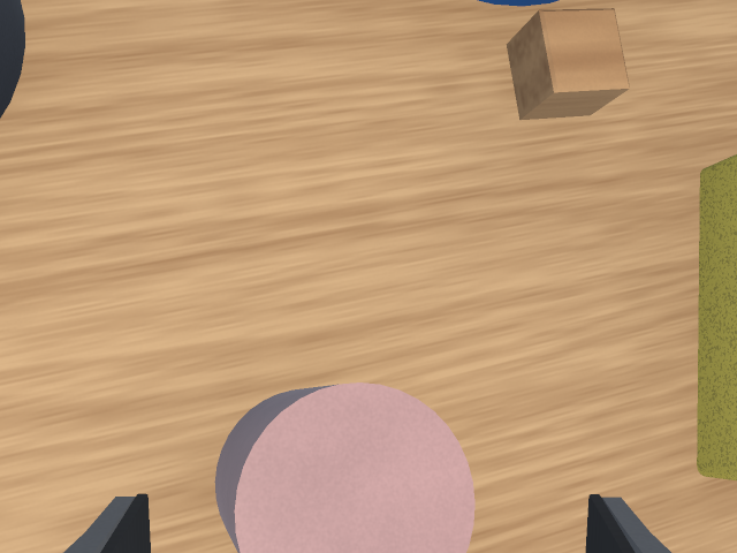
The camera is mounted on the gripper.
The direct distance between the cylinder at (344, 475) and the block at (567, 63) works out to 13.1 cm.
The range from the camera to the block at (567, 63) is 21.9 cm.
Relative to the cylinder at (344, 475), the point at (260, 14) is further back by 7.3 cm.
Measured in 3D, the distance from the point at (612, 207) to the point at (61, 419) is 16.5 cm.
